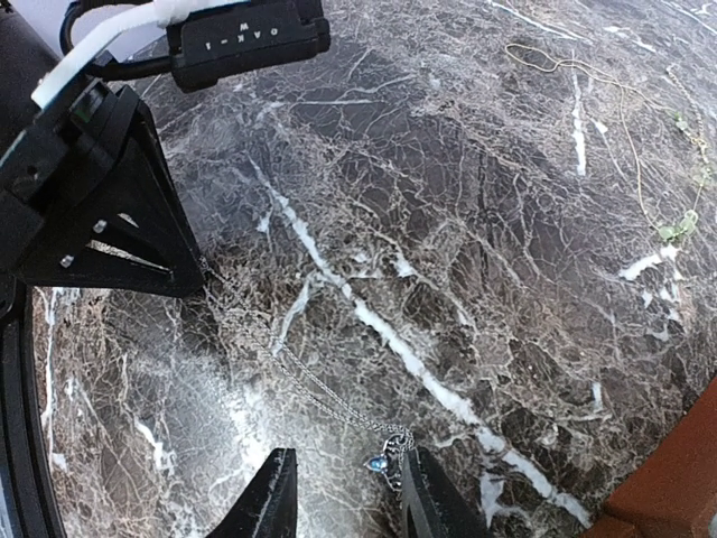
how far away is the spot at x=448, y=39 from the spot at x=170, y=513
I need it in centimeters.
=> Looks like 31.1 cm.
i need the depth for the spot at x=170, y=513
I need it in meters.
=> 0.131 m.
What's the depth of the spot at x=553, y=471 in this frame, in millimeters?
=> Maybe 113 mm.
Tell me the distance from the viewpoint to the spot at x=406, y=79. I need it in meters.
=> 0.210 m.
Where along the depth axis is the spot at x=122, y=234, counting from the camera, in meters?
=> The camera is 0.151 m from the spot at x=122, y=234.
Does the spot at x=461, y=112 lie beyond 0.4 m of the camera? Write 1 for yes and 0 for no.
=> 0
